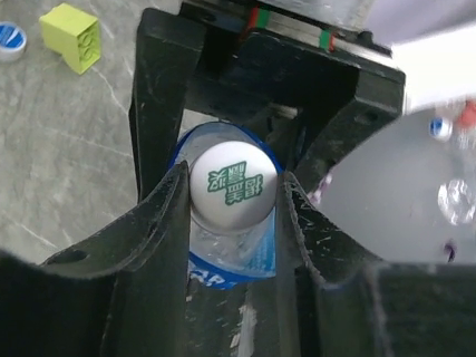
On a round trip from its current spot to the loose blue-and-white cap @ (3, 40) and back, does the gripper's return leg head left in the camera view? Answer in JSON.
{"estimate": "no"}
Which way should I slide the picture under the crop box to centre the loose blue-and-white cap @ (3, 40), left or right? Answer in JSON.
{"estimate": "right"}
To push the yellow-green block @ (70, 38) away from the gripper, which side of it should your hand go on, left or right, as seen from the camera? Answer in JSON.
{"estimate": "right"}
